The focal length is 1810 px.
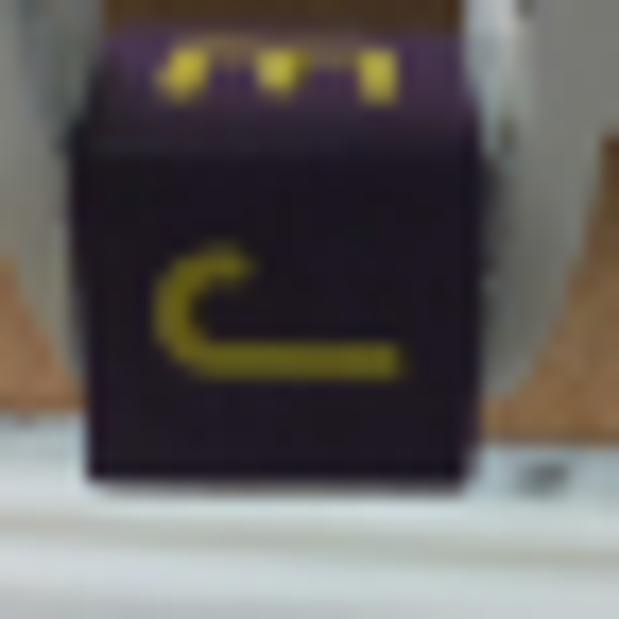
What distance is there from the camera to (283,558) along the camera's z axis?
24.9cm

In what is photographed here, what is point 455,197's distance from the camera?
16.9cm

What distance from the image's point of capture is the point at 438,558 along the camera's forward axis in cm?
24.9

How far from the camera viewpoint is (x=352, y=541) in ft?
0.825

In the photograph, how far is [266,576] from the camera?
0.247 m

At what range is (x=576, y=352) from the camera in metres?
0.273
